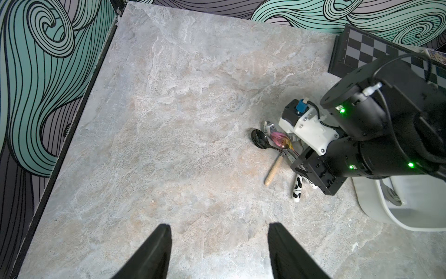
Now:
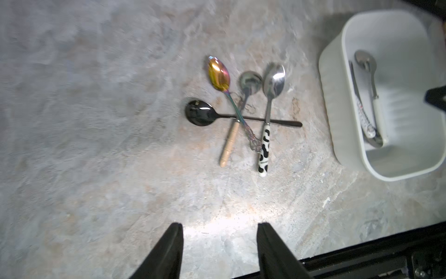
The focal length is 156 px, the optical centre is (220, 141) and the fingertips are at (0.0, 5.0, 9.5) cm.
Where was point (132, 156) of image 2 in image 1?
[204, 169]
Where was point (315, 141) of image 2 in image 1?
[341, 190]
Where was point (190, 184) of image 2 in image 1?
[241, 200]
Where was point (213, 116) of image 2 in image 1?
[267, 145]
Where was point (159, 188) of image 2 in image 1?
[219, 197]
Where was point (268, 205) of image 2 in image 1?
[302, 235]
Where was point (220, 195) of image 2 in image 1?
[263, 215]
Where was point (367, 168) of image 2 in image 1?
[390, 216]
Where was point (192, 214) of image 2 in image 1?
[240, 225]
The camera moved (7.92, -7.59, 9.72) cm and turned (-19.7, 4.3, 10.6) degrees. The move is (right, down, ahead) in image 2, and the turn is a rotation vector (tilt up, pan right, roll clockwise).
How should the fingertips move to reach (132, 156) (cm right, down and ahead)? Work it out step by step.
Same point in image 1: (204, 169)
Lens distortion: small
Without the rotation = (204, 169) rotated by (19.7, -4.3, -10.6) degrees = (193, 119)
Disparity in x = 193 - 132 = 61 px
Pixels from centre = 193 - 220 = -27 px
Depth = (focal length * move right - pixels from centre * move ahead) / disparity = (156 * 7.92 - (-27) * 9.72) / 61 = (1235.52 - (-262.44)) / 61 = 1497.96 / 61 = 24.6 cm
Right of the camera ≈ -13.8 cm
Down from the camera ≈ 2.2 cm
Offset = (right, down, depth) - fingertips = (-13.8, 2.2, 24.6) - (0.0, 5.0, 9.5) = (-13.8, -2.8, 15.1) cm
Between the fingers? no
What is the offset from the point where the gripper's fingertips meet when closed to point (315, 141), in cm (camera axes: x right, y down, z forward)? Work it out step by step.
Same point in image 1: (341, 190)
Lens distortion: small, but non-square pixels can throw off triangulation
Depth by eye ≈ 29.2 cm
Right of the camera = (x - centre x) * depth / focal length = (315 - 220) * 29.2 / 156 = 17.8 cm
Down from the camera = (y - centre y) * depth / focal length = (141 - 141) * 29.2 / 156 = 0.0 cm
Offset = (right, down, depth) - fingertips = (17.8, 0.0, 29.2) - (0.0, 5.0, 9.5) = (17.8, -5.0, 19.7) cm
Between the fingers? no
